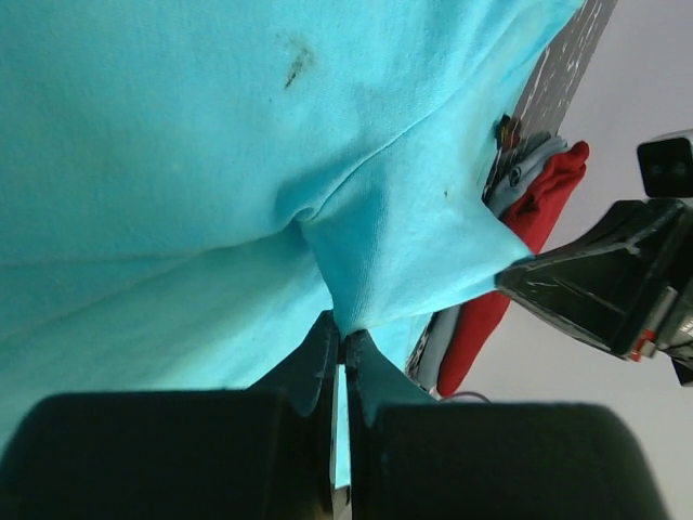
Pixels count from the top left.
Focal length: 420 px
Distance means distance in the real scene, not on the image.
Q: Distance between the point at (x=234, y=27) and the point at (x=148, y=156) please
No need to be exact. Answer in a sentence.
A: The actual distance between the point at (x=234, y=27) and the point at (x=148, y=156) is close to 3 centimeters.
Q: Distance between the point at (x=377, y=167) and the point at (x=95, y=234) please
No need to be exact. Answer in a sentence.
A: The actual distance between the point at (x=377, y=167) and the point at (x=95, y=234) is close to 10 centimeters.
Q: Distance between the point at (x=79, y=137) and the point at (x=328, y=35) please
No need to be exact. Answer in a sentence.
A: The actual distance between the point at (x=79, y=137) and the point at (x=328, y=35) is close to 7 centimeters.
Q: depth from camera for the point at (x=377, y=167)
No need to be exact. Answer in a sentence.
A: Along the camera's viewing axis, the point at (x=377, y=167) is 15 centimeters out.
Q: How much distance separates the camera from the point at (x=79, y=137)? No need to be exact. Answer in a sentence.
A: From where the picture was taken, the point at (x=79, y=137) is about 7 centimeters away.
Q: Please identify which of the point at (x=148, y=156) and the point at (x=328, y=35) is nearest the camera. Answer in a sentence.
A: Measured from the camera, the closer of the point at (x=148, y=156) and the point at (x=328, y=35) is the point at (x=148, y=156).
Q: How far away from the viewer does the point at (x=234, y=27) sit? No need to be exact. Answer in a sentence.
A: The estimated depth of the point at (x=234, y=27) from the camera is 8 centimeters.
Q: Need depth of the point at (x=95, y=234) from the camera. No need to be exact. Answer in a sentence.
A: The camera is separated from the point at (x=95, y=234) by 8 centimeters.
